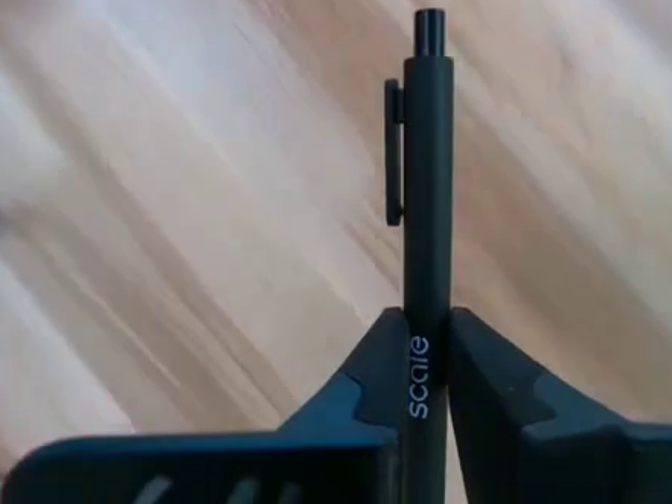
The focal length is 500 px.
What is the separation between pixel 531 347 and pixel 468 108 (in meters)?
0.08

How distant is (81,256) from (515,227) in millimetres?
157

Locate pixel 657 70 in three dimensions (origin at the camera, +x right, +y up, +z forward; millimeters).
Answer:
(108, 61, 154)

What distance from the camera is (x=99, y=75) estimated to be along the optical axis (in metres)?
0.19

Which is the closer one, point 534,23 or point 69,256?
point 534,23

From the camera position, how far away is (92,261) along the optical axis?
190 millimetres

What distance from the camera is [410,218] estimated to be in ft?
0.32

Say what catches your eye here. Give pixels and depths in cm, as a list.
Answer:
- black pen (428, 171): 9.5 cm

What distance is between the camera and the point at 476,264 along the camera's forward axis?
16.5 cm

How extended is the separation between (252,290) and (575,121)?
0.414ft

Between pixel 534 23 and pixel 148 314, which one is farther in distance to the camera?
pixel 148 314

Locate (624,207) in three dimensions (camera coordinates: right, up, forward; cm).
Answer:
(9.7, 1.5, 15.6)

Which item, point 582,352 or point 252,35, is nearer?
point 582,352

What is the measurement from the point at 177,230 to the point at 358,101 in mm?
80

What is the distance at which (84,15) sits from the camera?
0.19 meters

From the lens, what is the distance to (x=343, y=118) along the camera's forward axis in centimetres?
17.4

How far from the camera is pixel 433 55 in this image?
0.304 ft

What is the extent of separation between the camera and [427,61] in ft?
0.30
